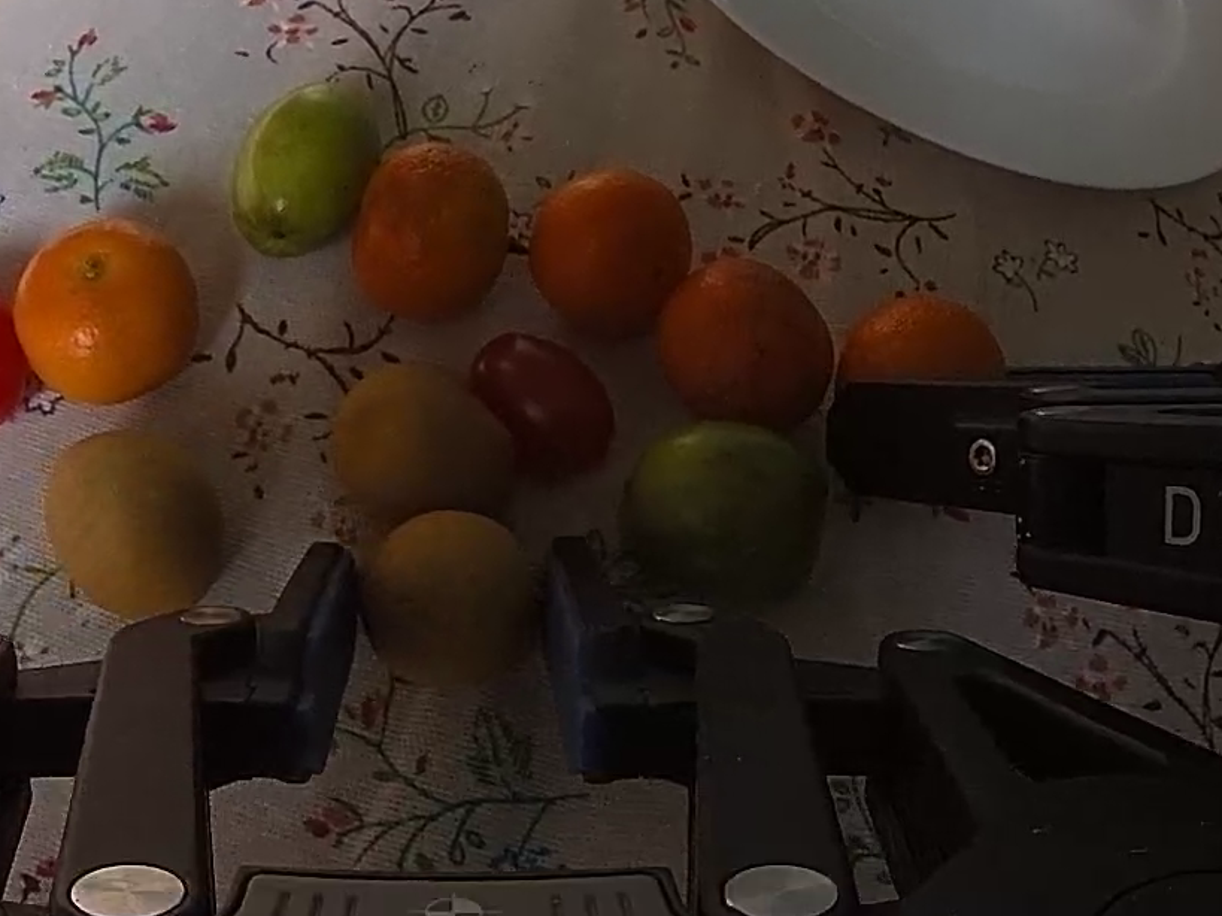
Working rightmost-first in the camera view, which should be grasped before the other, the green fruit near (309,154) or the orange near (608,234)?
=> the orange
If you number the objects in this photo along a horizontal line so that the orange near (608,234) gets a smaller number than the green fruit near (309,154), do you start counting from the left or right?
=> right
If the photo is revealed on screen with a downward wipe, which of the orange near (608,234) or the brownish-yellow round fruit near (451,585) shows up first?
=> the orange
